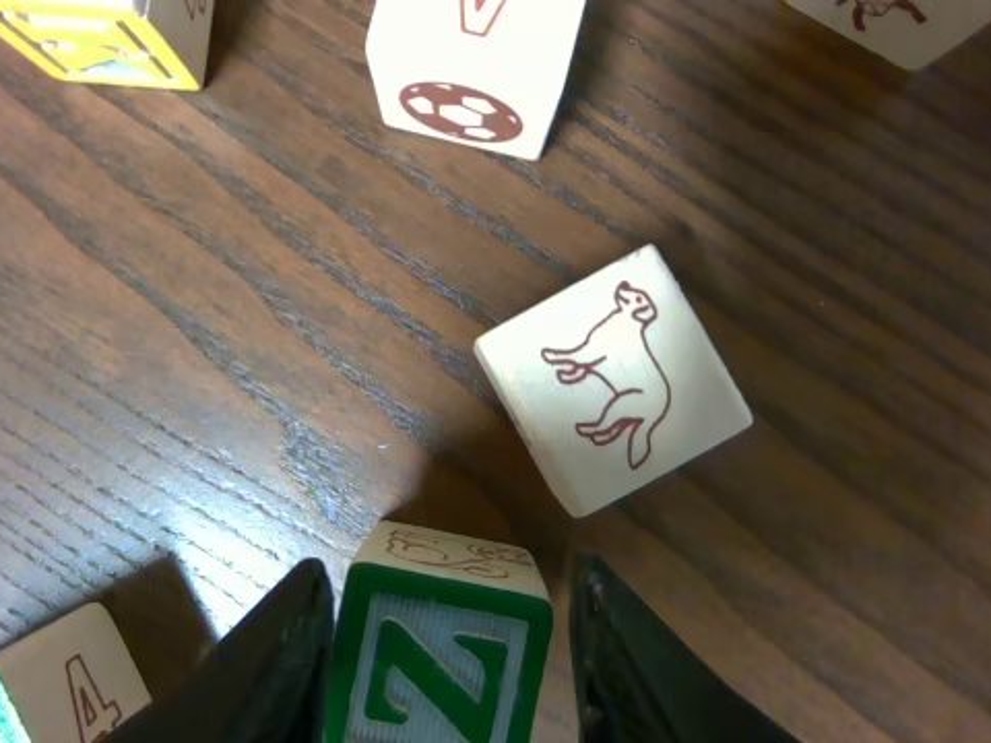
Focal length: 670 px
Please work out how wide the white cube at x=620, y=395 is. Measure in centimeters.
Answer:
3.0 cm
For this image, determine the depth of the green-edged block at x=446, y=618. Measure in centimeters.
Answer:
8.5 cm
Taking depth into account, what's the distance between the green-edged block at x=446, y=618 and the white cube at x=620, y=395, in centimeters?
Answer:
3.9 cm
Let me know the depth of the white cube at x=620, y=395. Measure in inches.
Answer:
3.8 in
